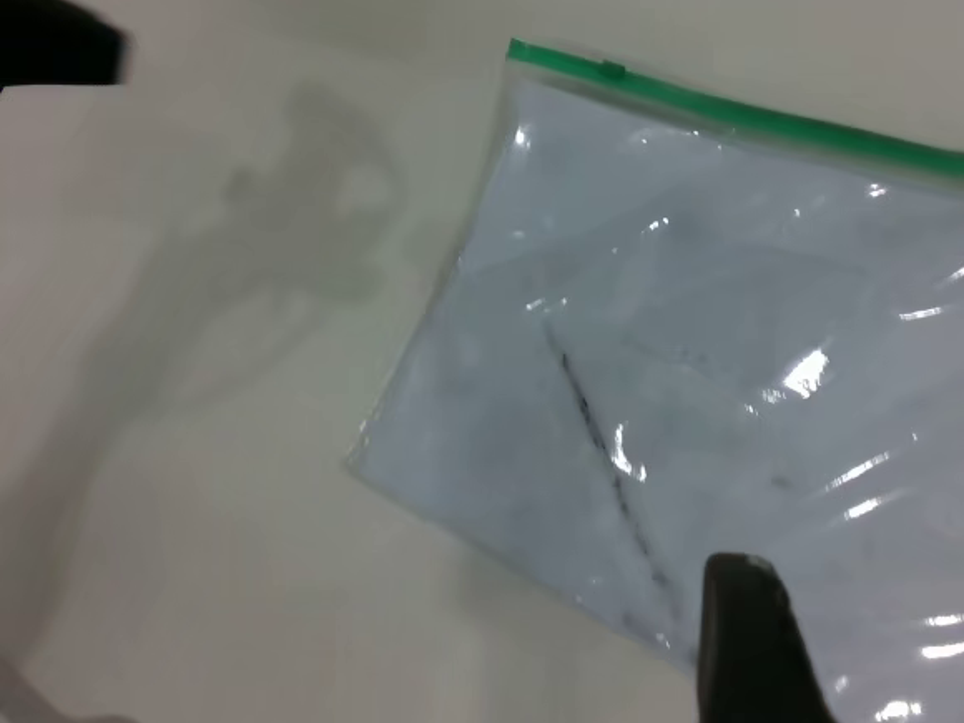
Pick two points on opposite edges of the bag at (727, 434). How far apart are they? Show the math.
Real size ~ 23.0 cm
Opposite edges: (675, 663), (800, 119)
Apparent size = sqrt((800 - 675)**2 + (663 - 119)**2) = 558 px
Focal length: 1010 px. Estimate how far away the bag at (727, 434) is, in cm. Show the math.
Distance = focal length * real size / apparent size = 1010 * 23.0 / 558 = 41.6 cm
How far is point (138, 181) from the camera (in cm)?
62.8
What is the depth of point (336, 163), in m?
0.554
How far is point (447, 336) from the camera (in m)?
0.485
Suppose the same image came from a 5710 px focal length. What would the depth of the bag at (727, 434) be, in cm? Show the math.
Distance = focal length * real size / apparent size = 5710 * 23.0 / 558 = 235.4 cm
